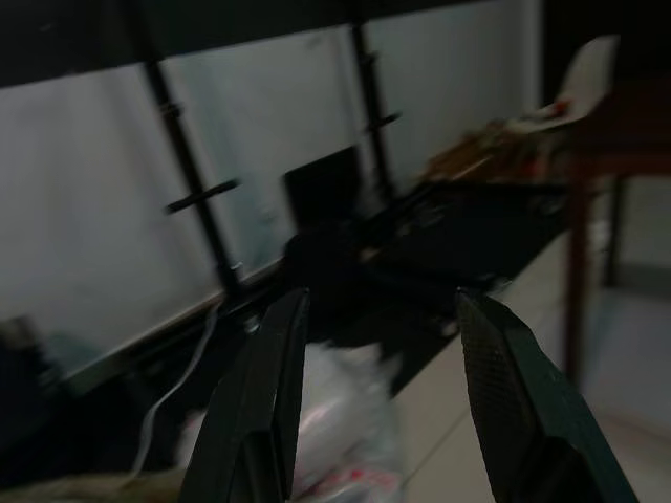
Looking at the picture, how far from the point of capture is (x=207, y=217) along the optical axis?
1338mm

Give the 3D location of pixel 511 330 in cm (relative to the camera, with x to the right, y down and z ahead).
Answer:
(3.6, 1.7, 8.6)

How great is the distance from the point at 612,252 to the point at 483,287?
0.407m

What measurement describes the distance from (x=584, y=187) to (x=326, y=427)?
661 millimetres

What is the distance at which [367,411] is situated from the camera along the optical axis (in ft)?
3.033

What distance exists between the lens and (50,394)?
3.321ft

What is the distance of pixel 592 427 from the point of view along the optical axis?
0.072 meters

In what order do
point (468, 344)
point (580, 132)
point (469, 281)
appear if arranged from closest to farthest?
point (468, 344), point (580, 132), point (469, 281)

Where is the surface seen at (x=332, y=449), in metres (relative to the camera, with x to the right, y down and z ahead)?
(-0.007, 0.406, 0.855)

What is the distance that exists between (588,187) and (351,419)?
63.5 centimetres

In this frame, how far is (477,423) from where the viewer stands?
95 mm

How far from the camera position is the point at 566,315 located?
0.869 meters

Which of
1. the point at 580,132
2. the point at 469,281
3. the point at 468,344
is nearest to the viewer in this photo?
the point at 468,344

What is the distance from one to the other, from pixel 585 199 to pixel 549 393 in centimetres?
79.8

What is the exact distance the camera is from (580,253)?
2.623ft

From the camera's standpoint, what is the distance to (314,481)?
0.850m

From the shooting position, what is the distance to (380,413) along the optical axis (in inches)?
39.44

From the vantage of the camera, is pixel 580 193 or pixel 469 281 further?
pixel 469 281

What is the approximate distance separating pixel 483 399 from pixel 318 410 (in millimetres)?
826

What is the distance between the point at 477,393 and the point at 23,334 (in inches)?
49.99

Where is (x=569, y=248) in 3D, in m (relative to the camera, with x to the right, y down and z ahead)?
(0.448, 0.001, 0.809)

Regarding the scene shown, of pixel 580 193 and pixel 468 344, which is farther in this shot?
pixel 580 193
